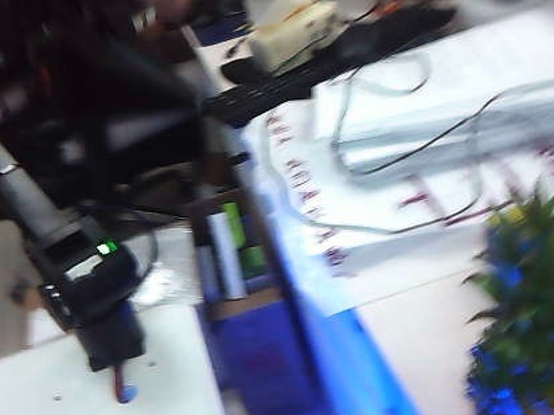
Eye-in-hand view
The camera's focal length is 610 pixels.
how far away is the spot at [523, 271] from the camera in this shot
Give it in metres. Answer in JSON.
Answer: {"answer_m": 0.348}
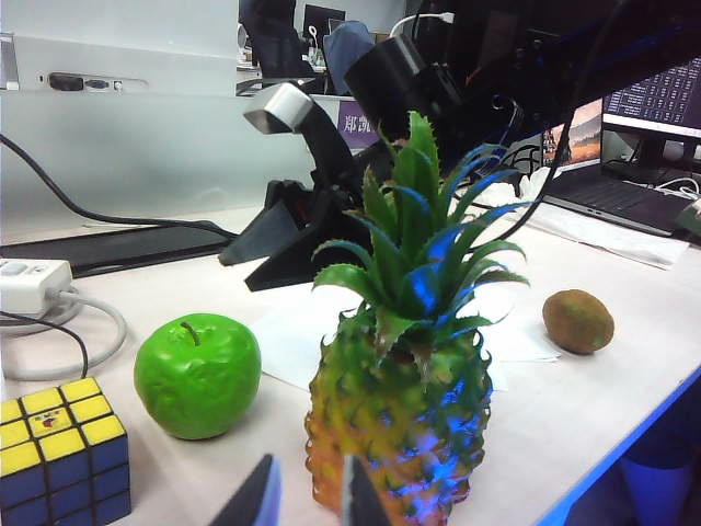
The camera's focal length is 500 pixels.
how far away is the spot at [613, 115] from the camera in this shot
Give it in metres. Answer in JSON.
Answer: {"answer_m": 1.306}
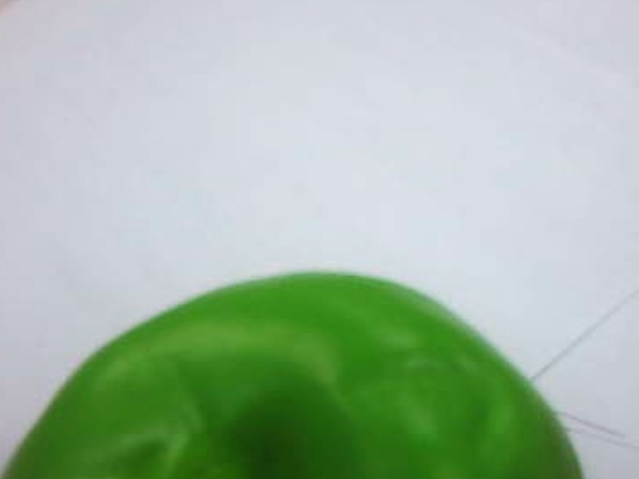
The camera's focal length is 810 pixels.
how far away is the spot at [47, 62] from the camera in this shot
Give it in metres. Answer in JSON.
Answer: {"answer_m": 0.311}
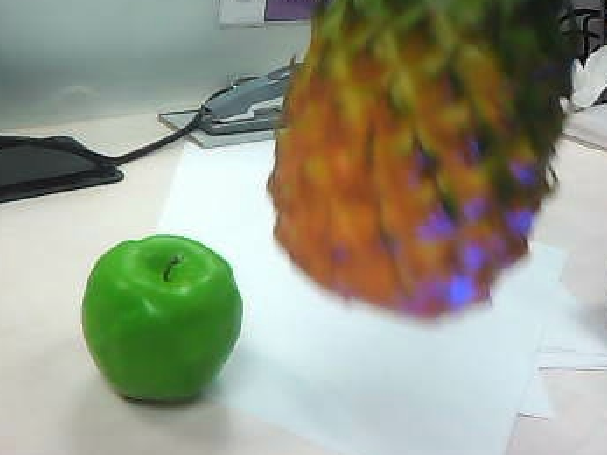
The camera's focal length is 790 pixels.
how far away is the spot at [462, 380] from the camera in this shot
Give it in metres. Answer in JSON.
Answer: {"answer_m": 0.448}
